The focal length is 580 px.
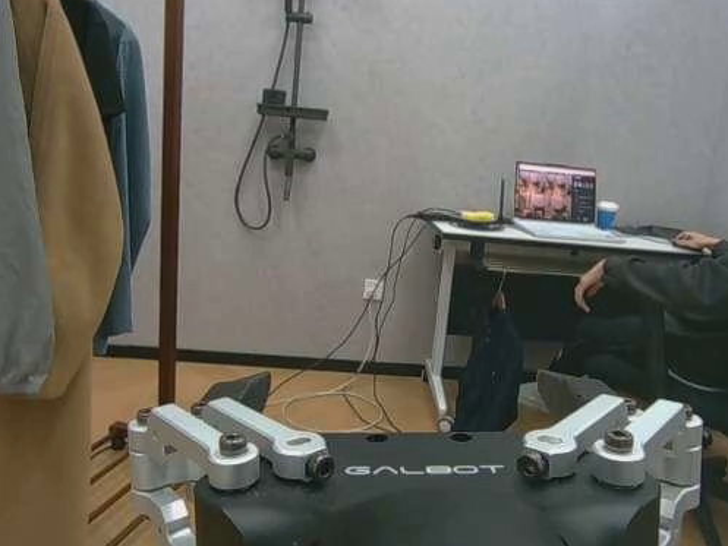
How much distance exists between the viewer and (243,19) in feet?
7.38

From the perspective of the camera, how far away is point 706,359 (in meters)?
1.47

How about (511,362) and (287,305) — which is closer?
(511,362)

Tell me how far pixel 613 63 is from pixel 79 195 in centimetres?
218.1

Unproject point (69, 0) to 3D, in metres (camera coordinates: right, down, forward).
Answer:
(-0.474, -0.439, 0.919)

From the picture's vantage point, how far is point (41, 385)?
3.036 ft

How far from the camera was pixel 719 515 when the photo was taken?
177.2 centimetres

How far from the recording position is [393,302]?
2.52 metres

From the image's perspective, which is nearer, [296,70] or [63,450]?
[63,450]

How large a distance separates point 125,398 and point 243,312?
57.9cm

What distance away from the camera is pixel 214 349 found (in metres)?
2.54

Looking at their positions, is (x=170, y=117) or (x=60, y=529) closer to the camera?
(x=60, y=529)

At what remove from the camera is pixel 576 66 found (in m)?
2.33

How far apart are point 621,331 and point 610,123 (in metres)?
1.04

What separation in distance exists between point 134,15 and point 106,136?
1.56 metres

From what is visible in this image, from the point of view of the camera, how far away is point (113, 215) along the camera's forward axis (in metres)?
0.96

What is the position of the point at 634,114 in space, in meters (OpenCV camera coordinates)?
(1.146, -0.668, 2.387)
